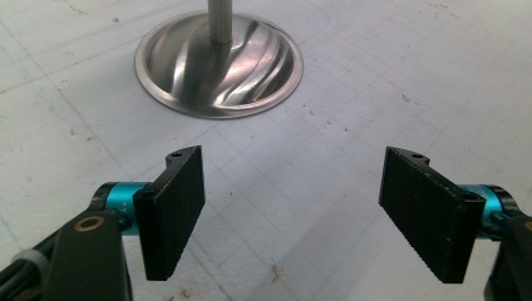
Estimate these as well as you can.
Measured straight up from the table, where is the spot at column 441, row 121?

about 0.0 cm

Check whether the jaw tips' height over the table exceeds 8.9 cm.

no

